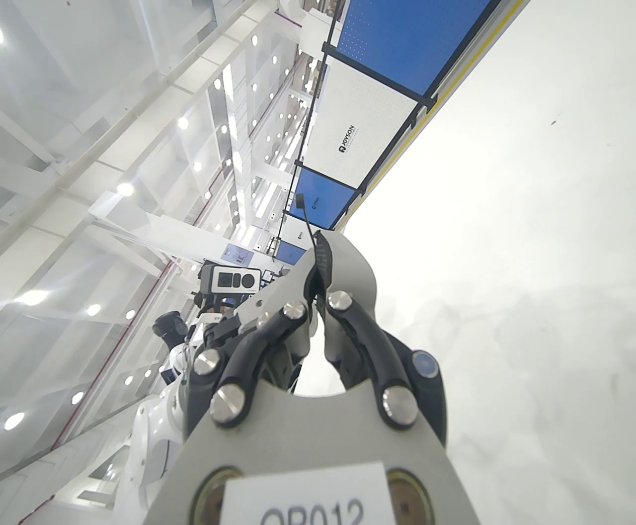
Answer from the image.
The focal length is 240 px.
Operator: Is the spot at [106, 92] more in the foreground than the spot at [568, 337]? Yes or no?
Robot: No
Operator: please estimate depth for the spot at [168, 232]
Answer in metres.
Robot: 4.08
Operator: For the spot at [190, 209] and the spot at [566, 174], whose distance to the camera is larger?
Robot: spot at [190, 209]
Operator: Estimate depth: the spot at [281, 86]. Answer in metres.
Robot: 6.16
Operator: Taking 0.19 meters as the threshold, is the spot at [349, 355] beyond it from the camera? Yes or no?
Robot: No
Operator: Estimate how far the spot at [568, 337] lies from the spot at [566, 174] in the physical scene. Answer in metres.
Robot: 0.11
